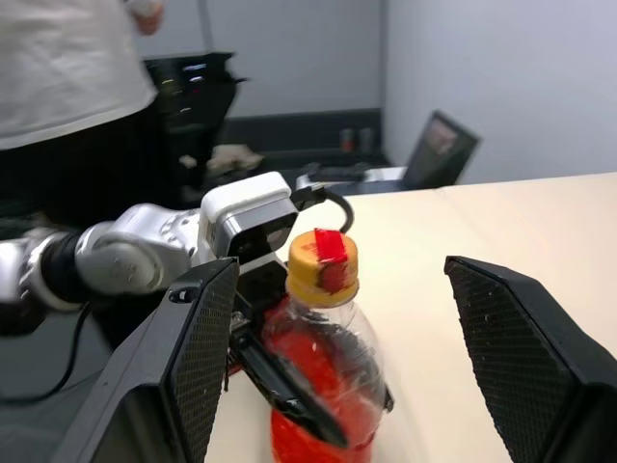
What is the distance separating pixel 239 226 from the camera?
0.181m

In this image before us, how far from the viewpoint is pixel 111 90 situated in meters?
0.813

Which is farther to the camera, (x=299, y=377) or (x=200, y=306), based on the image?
(x=299, y=377)

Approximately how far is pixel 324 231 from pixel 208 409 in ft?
0.320

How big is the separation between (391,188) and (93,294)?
0.801m

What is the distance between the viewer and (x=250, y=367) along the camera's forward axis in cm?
18.9

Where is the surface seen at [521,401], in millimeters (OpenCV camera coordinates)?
(41, 32, 71)

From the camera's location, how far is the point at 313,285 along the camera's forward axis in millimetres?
152

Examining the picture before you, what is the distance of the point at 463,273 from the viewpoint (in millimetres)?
96

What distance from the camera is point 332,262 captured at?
0.149 metres

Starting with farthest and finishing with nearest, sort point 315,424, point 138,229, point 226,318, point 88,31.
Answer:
point 88,31
point 138,229
point 315,424
point 226,318

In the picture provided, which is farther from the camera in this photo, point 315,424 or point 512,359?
point 315,424

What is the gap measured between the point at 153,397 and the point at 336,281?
9.9 centimetres

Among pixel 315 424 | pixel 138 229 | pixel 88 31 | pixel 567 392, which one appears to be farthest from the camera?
pixel 88 31

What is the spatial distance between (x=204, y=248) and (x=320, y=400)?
0.096 meters

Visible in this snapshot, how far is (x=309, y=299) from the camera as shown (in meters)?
0.156

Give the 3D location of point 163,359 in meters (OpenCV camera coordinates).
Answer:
(-0.023, 0.021, 0.062)

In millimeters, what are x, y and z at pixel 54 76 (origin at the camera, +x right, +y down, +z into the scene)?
(-493, -305, 747)

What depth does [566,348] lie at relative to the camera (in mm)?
63

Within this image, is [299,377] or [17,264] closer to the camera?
[299,377]

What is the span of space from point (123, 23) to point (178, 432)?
3.244ft

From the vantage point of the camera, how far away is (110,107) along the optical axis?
0.814 meters

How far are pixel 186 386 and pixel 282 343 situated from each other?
119 mm
